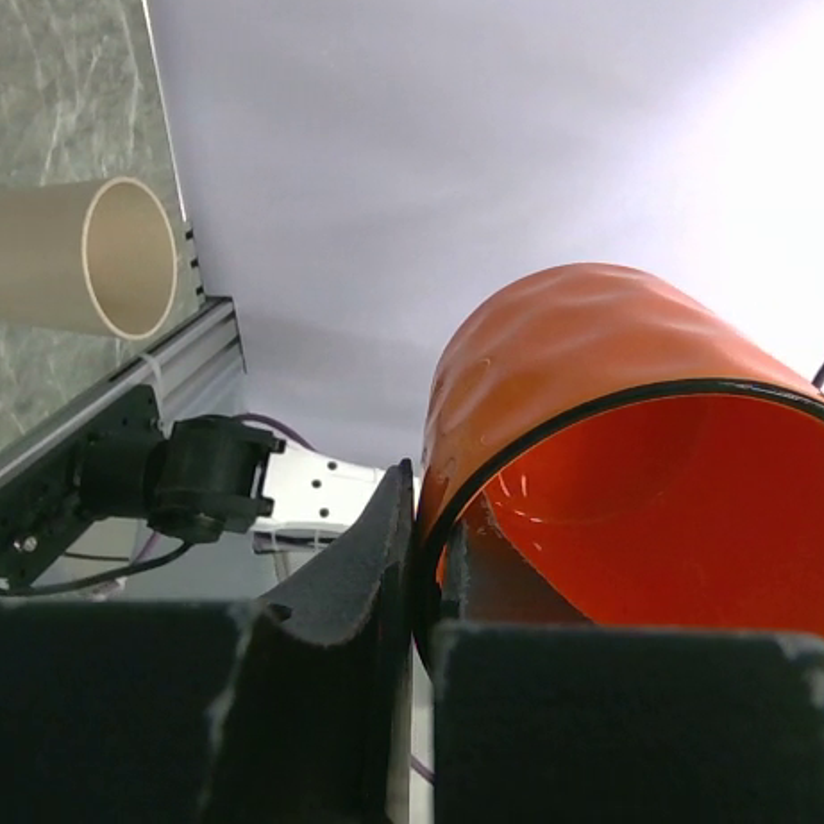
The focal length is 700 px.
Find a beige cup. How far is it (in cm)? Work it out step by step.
Pixel: (72, 256)
Endpoints: (38, 188), (38, 326)
Apparent size = 326 − 188 = 138 px
Physical size ≈ 7.1 cm
Distance from the camera = focal length × physical size / apparent size = 700 × 7.1 / 138 = 36.0 cm
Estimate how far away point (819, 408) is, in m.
0.11
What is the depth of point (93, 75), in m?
0.53
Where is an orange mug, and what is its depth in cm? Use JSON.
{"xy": [680, 485], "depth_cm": 18.3}
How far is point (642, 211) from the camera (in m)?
0.69
